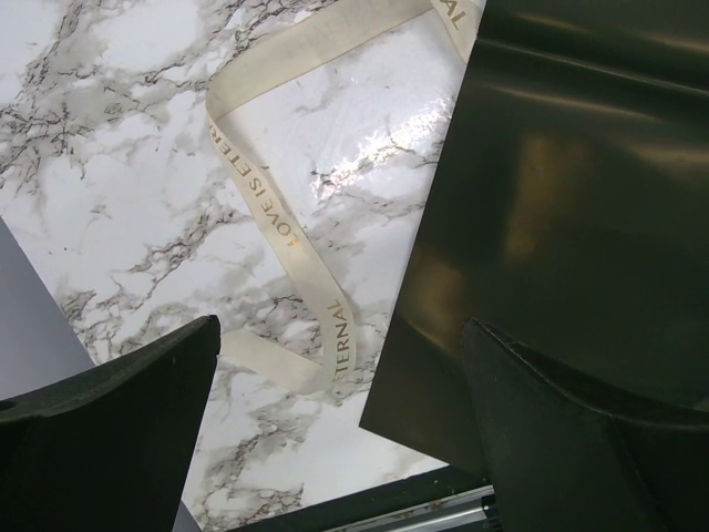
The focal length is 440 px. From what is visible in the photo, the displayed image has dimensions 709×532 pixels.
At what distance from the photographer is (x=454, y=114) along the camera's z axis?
243 mm

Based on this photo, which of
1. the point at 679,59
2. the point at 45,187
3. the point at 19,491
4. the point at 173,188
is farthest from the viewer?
the point at 45,187

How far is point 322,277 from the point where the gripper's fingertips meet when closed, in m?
0.141

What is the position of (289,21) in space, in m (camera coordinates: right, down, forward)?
(-0.040, -0.147, 0.253)

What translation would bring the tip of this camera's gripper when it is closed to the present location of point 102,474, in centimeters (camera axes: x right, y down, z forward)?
(-4.3, 2.0, -6.7)

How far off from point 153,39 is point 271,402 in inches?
10.27

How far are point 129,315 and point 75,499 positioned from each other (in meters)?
0.290

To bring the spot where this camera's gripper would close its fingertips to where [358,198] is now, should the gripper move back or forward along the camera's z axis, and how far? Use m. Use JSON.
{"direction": "forward", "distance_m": 0.121}

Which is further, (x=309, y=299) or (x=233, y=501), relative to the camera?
(x=233, y=501)

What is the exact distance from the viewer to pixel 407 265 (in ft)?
0.897

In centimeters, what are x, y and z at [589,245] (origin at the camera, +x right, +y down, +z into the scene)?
(13.1, -1.5, 24.3)

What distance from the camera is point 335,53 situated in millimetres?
252

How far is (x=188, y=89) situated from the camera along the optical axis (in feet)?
0.911

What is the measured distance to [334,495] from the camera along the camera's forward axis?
33.3 cm

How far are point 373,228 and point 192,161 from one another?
13.1 centimetres

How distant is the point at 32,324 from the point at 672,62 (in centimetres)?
46.9

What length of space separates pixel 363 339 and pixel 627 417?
0.233 metres

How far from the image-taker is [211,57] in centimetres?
26.9

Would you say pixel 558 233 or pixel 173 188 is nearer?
pixel 558 233

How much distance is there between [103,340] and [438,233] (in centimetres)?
27.9

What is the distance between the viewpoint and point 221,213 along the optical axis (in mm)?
294

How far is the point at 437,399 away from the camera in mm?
291

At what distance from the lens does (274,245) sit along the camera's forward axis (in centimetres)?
29.1

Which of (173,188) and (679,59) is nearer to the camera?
(679,59)

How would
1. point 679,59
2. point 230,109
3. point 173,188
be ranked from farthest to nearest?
1. point 173,188
2. point 230,109
3. point 679,59

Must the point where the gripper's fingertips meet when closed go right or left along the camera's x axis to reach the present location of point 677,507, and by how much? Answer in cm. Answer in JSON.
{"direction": "right", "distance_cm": 4.7}

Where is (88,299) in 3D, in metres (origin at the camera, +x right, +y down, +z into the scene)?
(-0.213, 0.022, 0.340)
